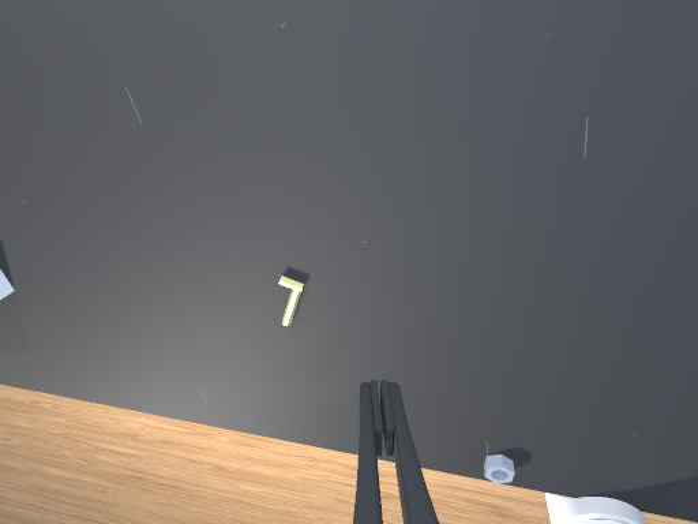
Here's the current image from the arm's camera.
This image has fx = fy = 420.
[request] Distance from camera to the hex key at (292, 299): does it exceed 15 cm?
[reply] Yes.
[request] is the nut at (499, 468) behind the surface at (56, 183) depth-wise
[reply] Yes.
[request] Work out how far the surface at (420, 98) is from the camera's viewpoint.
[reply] The camera is 26.2 cm from the surface at (420, 98).
